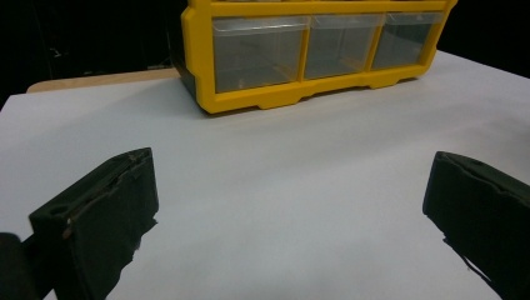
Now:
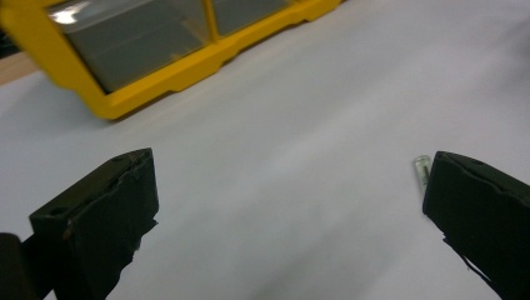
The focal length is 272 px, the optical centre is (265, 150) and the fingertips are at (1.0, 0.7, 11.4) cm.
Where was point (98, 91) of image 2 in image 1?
[212, 86]
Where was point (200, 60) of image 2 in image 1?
[287, 89]
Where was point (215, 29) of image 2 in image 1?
[303, 72]
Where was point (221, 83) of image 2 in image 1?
[295, 113]
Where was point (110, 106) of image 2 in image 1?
[214, 101]
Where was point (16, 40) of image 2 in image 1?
[186, 29]
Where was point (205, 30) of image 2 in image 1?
[294, 71]
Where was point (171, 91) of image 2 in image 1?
[257, 107]
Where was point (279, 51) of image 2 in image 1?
[346, 102]
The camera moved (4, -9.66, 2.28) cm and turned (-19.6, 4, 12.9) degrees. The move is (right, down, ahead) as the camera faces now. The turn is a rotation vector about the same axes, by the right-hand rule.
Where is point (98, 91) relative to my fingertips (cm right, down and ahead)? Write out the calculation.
Match in image 1: (212, 86)
Lens distortion: small
Without the rotation = (212, 86) rotated by (19.6, -4, -12.9) degrees = (155, -8)
Shift in y = -8 - 91 = -99 px
Pixels from centre = -8 - 150 = -158 px
Depth = (focal length * move down - pixels from centre * move ahead) / shift = (272 * (-9.66) - (-158) * 2.28) / (-99) = (-2627.52 - (-360.24)) / (-99) = -2267.28 / (-99) = 22.9 cm
Right of the camera = (x - centre x) * depth / focal length = (98 - 265) * 22.9 / 272 = -14.1 cm
Down from the camera = (y - centre y) * depth / focal length = (91 - 150) * 22.9 / 272 = -5.0 cm
From the fingertips = (right, down, depth) - fingertips = (-14.1, -5.0, 22.9) - (1.0, 0.7, 11.4) = (-15.1, -5.7, 11.5) cm
Would closing now pinch that exact spot? no
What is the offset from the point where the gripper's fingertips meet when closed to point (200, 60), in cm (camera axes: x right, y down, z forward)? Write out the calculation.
Match in image 1: (287, 89)
Lens distortion: small
Without the rotation = (287, 89) rotated by (19.6, -4, -12.9) degrees = (242, -22)
Shift in y = -22 - 60 = -82 px
Pixels from centre = -22 - 150 = -172 px
Depth = (focal length * move down - pixels from centre * move ahead) / shift = (272 * (-9.66) - (-172) * 2.28) / (-82) = (-2627.52 - (-392.16)) / (-82) = -2235.36 / (-82) = 27.3 cm
Right of the camera = (x - centre x) * depth / focal length = (200 - 265) * 27.3 / 272 = -6.5 cm
Down from the camera = (y - centre y) * depth / focal length = (60 - 150) * 27.3 / 272 = -9.0 cm
From the fingertips = (right, down, depth) - fingertips = (-6.5, -9.0, 27.3) - (1.0, 0.7, 11.4) = (-7.5, -9.7, 15.9) cm
Would closing now pinch that exact spot? no
